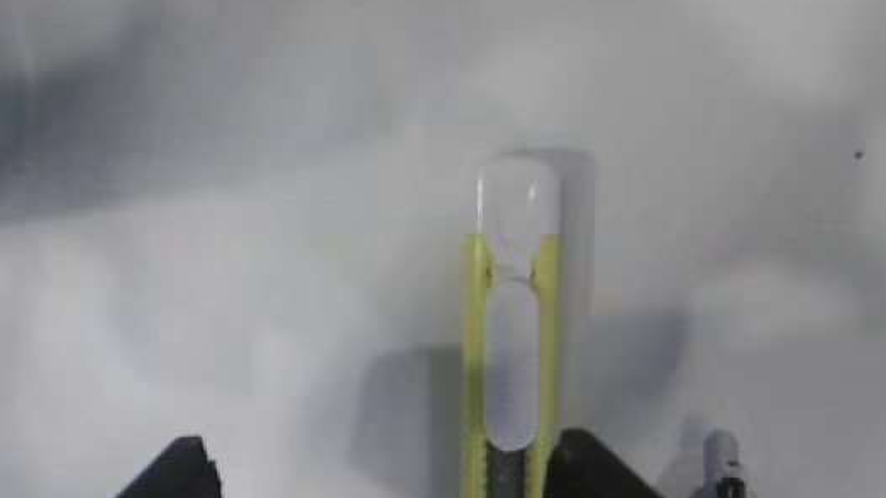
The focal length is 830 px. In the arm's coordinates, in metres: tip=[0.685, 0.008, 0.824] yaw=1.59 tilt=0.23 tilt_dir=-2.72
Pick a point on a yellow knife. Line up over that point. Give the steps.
Yellow knife: pixel (514, 417)
Where the gripper would land: (384, 387)
Gap right in the picture ≈ 0.022 m
Gap up in the picture ≈ 0.000 m
Picture right, in the arm's axes = (cos(yaw), sin(yaw)) = (cos(1.59), sin(1.59)) = (-0.019, 1.000)
Picture up, in the arm's axes = (-sin(yaw), cos(yaw)) = (-1.000, -0.019)
Move = gap right × picture right + gap up × picture up = 0.022 × (-0.019, 1.000) + 0.000 × (-1.000, -0.019) = (0.000, 0.022) m
Goal = tip + move = (0.685, 0.008) + (0.000, 0.022) = (0.685, 0.030) m
Length of the move = √(0.000² + 0.022²) = 0.022 m
Lined up before moving (within 0.02 m)? 0.022 ≥ 0.02, so no
